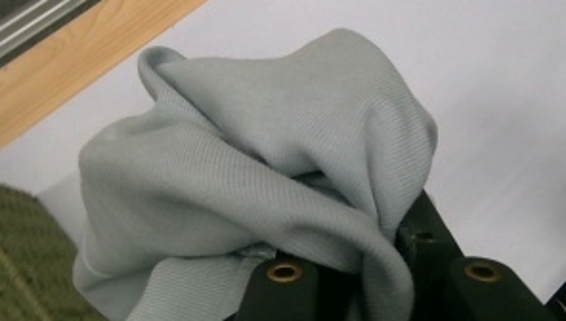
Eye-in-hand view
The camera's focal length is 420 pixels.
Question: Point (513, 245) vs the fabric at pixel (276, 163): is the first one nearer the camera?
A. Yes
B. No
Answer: B

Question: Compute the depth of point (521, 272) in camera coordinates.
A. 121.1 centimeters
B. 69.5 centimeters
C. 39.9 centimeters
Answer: C

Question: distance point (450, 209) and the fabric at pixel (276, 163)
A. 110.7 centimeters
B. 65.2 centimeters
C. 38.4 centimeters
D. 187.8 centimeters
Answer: C

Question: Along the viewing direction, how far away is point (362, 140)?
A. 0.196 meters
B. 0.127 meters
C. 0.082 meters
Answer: C

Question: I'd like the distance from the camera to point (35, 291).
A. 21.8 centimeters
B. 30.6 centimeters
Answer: B

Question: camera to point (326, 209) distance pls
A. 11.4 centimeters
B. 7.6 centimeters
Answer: B

